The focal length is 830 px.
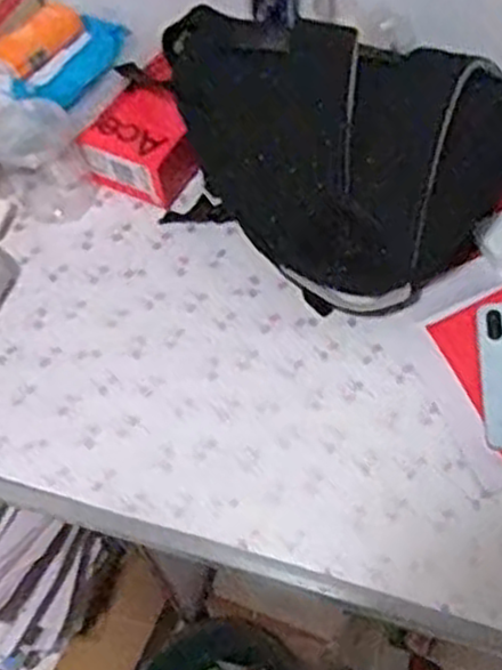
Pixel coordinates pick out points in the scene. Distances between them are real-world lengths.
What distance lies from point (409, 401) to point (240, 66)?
405 millimetres

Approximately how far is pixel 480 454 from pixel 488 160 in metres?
0.297

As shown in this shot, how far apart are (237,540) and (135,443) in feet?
0.491

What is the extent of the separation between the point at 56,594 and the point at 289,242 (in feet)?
2.152

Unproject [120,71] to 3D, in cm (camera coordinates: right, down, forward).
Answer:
(-14.2, -29.2, 105.9)

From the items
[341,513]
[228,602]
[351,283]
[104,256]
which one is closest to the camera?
[341,513]

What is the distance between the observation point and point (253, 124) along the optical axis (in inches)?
38.51

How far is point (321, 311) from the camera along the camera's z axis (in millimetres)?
951

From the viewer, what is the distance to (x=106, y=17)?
1208 mm

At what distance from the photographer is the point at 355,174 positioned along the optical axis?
0.881 meters

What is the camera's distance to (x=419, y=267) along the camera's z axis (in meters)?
0.891

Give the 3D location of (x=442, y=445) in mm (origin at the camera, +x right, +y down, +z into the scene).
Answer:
(197, 113, 839)

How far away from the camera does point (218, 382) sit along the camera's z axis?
91.1 centimetres

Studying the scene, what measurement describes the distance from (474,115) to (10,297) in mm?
541

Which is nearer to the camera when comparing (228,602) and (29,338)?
(29,338)

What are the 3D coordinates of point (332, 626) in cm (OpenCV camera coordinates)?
(11.8, 43.2, 119.0)

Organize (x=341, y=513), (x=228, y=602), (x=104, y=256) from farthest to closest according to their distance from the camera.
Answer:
(x=228, y=602), (x=104, y=256), (x=341, y=513)

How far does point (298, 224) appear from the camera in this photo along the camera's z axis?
0.919 m

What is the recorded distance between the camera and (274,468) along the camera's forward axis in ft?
2.771

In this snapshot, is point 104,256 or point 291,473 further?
point 104,256

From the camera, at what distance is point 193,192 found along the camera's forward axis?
1036 millimetres

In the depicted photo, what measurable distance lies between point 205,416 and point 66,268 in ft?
0.880

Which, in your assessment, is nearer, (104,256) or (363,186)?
(363,186)
